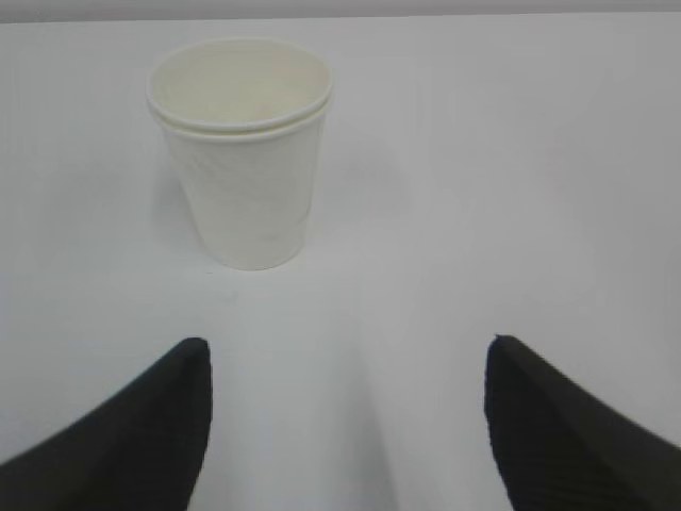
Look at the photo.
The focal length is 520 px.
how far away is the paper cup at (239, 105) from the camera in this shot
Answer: About 24 cm.
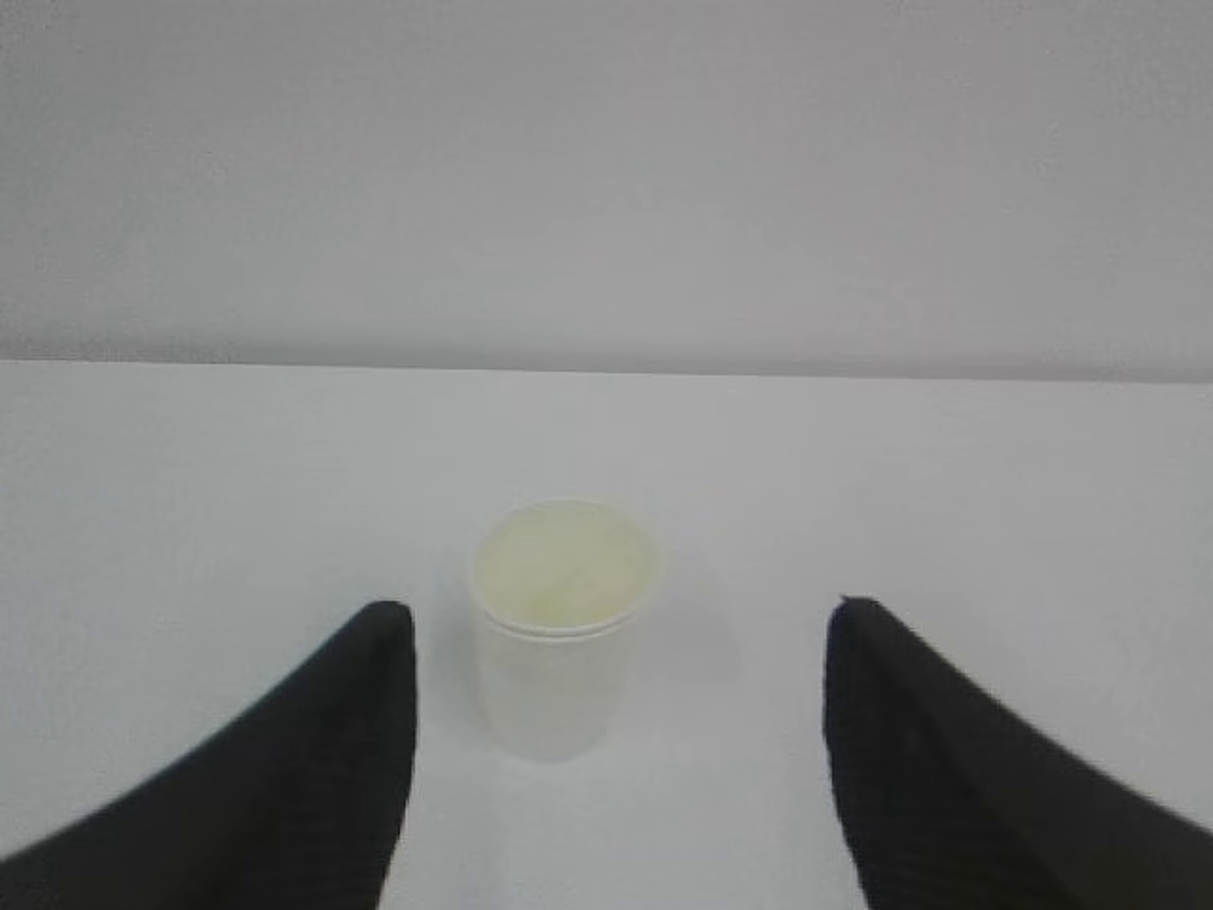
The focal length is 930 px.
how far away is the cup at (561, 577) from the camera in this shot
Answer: About 37 cm.
